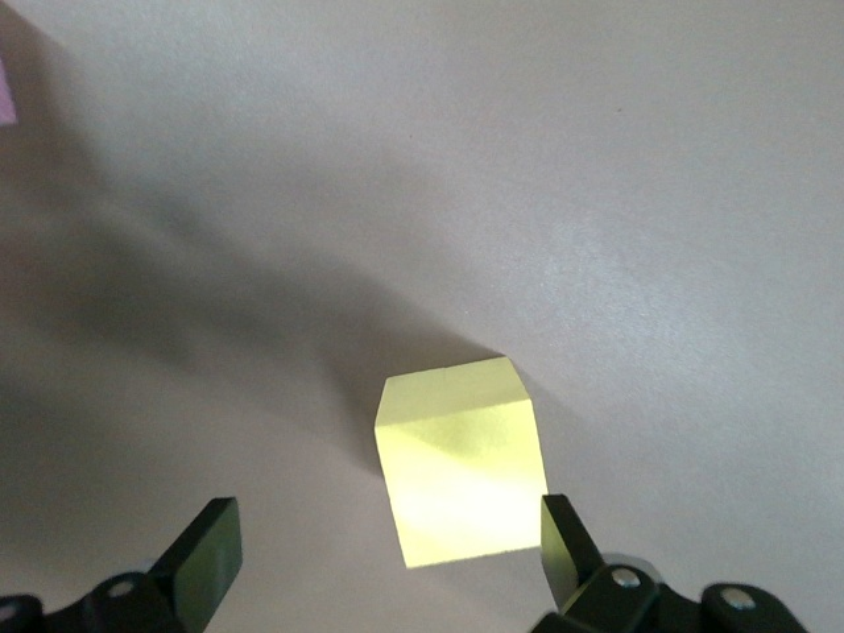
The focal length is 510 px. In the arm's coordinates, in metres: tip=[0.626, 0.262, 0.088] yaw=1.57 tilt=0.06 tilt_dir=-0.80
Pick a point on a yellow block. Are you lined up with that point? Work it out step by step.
Yellow block: pixel (460, 475)
Where the gripper would land: (398, 463)
Gap right in the image ≈ 0.023 m
Gap up in the image ≈ -0.005 m
Image right, in the arm's axes = (cos(yaw), sin(yaw)) = (cos(1.57), sin(1.57)) = (0.001, 1.000)
Image up, in the arm's axes = (-sin(yaw), cos(yaw)) = (-1.000, 0.001)
Move = gap right × image right + gap up × image up = 0.023 × (0.001, 1.000) + (-0.005) × (-1.000, 0.001) = (0.005, 0.023) m
New position = tip + move = (0.626, 0.262) + (0.005, 0.023) = (0.631, 0.285) m
Length of the move = √(0.005² + 0.023²) = 0.024 m
Lined up (within 0.02 m)? 0.024 ≥ 0.02, so no
